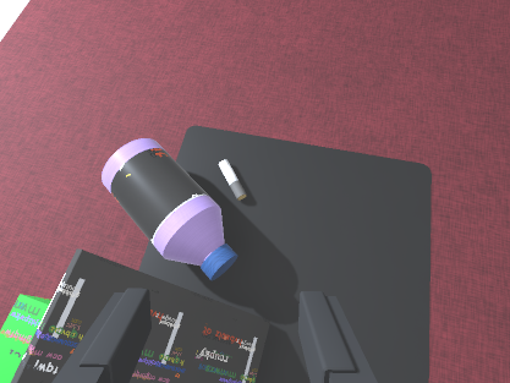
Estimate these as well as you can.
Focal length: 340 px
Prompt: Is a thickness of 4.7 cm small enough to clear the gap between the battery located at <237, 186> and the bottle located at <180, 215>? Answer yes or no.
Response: no

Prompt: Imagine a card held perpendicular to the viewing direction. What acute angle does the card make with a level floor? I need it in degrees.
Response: roughly 22 degrees

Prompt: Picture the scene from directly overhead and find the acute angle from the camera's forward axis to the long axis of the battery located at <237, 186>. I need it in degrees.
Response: roughly 27 degrees

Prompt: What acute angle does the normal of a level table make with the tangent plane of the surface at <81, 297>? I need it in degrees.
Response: roughly 48 degrees

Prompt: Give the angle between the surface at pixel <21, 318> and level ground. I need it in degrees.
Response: roughly 0 degrees

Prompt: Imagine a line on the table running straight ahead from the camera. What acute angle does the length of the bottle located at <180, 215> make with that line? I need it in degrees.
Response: roughly 43 degrees

